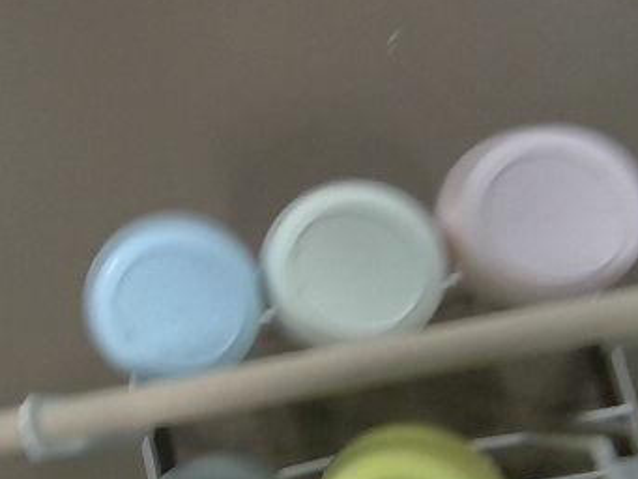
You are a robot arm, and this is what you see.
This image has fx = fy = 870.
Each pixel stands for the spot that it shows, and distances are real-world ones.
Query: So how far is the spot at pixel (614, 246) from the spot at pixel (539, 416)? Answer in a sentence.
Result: distance from the spot at pixel (614, 246) to the spot at pixel (539, 416) is roughly 12.8 centimetres
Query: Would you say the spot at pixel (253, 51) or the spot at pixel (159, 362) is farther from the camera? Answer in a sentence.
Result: Of the spot at pixel (253, 51) and the spot at pixel (159, 362), the one with the larger depth is the spot at pixel (253, 51).
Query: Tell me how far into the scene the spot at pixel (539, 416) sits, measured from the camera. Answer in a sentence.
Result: The spot at pixel (539, 416) sits 39.5 centimetres from the camera.
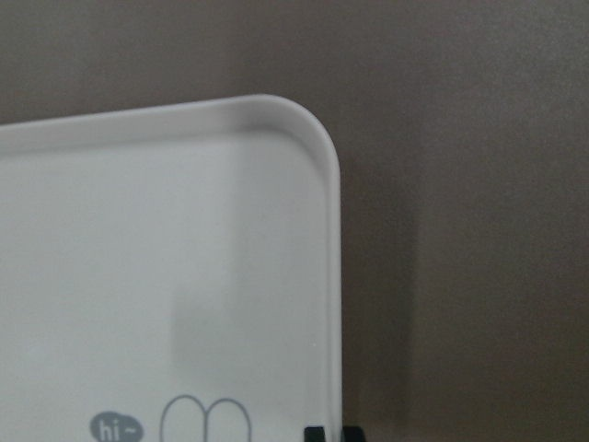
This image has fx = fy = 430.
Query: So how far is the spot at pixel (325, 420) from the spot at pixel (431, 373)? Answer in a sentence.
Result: distance from the spot at pixel (325, 420) to the spot at pixel (431, 373) is roughly 4.5 centimetres
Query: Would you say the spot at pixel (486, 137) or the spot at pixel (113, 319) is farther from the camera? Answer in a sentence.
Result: Of the spot at pixel (486, 137) and the spot at pixel (113, 319), the one with the larger depth is the spot at pixel (113, 319).
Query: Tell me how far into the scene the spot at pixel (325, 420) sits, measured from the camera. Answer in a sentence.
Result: The spot at pixel (325, 420) sits 16.8 centimetres from the camera.
